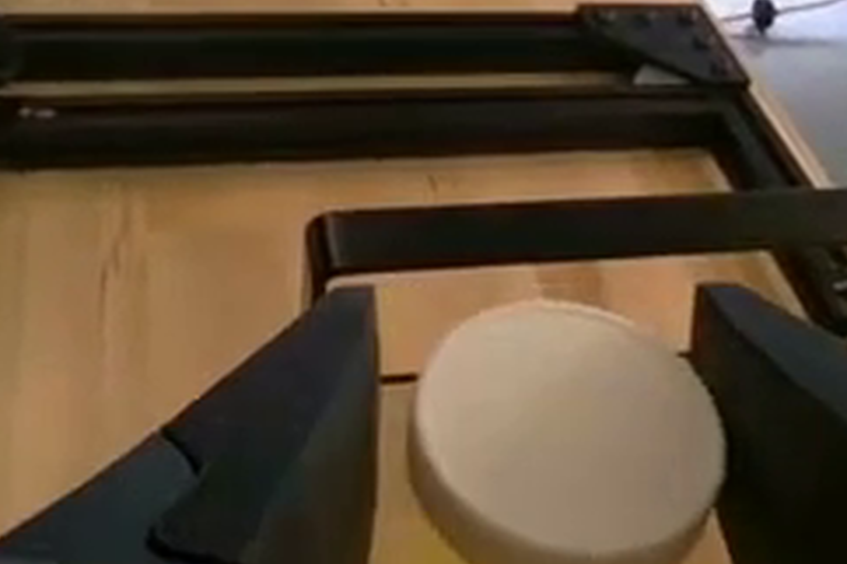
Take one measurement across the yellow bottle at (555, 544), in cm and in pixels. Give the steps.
True size ≈ 2.1 cm
Edges: (417, 524), (677, 562)
Size in the image = √((677 − 417)² + (562 − 524)²) = 263 px
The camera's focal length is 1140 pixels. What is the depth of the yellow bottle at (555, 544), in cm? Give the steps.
Distance = focal length × true size ÷ size in the image = 1140 × 2.1 ÷ 263 = 9.1 cm
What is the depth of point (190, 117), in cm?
42.6
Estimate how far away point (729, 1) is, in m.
2.261
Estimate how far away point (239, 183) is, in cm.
41.9
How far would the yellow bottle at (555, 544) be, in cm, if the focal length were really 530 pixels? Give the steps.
Distance = focal length × true size ÷ size in the image = 530 × 2.1 ÷ 263 = 4.2 cm
